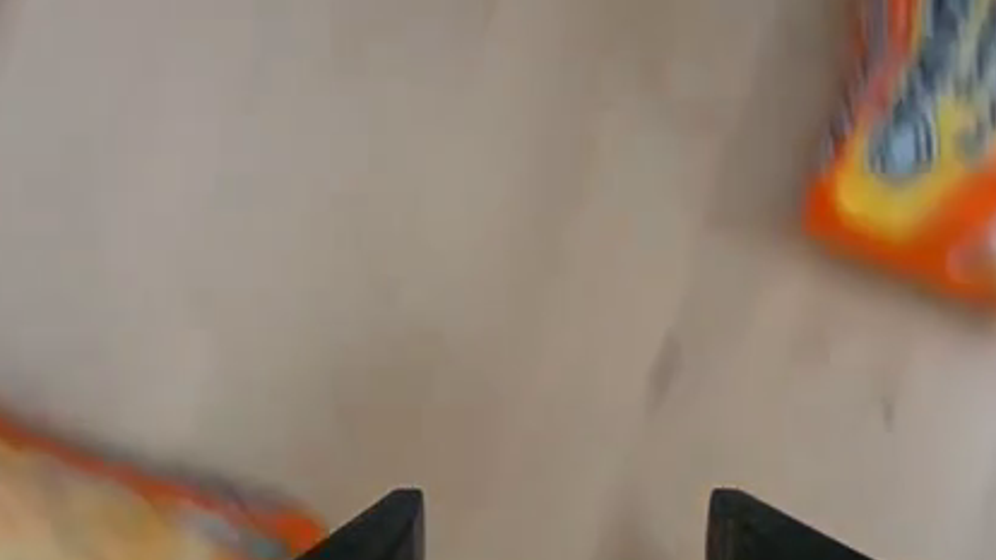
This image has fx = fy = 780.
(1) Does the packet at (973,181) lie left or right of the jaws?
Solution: right
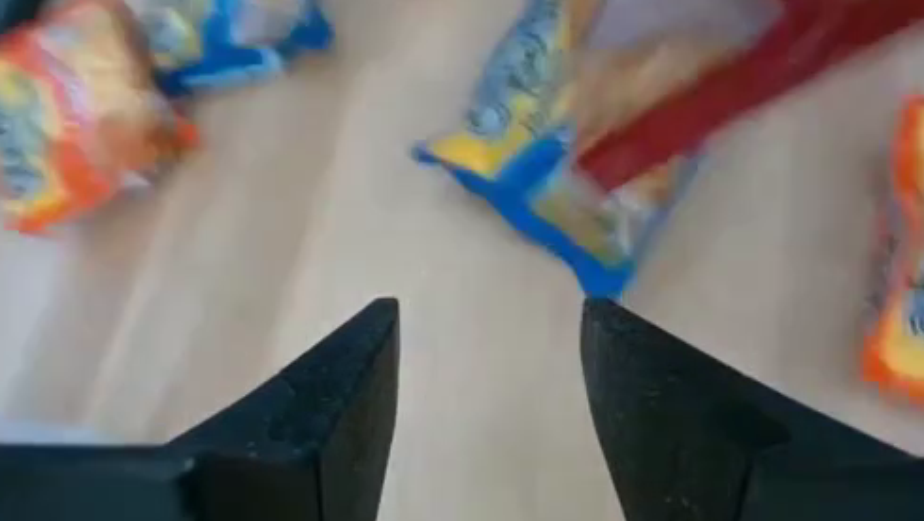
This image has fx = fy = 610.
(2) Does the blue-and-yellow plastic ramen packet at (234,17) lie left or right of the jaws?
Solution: left
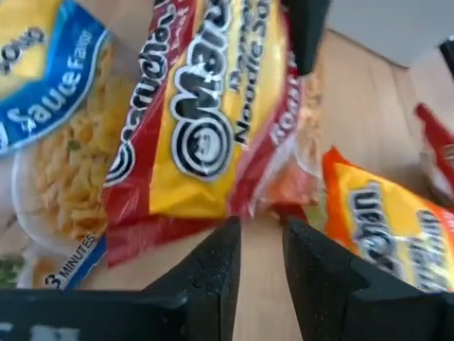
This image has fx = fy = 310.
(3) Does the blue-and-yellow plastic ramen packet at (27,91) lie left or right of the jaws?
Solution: left
